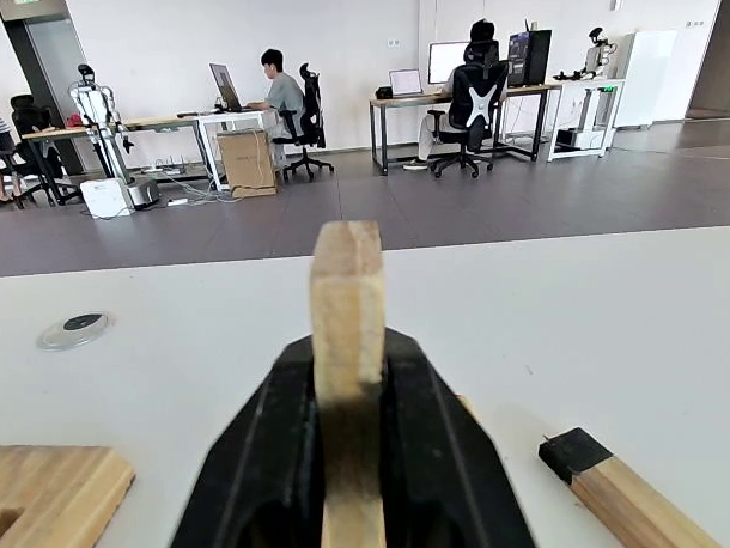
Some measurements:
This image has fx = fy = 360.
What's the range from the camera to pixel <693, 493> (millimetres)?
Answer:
About 160 mm.
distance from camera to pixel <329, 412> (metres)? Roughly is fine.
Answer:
About 0.07 m.
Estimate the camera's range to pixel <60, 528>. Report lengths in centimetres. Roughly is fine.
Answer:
About 14 cm.
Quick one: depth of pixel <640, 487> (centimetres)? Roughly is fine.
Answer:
About 15 cm.
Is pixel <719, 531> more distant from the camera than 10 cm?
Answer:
Yes.
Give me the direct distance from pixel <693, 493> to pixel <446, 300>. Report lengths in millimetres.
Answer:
About 193 mm.
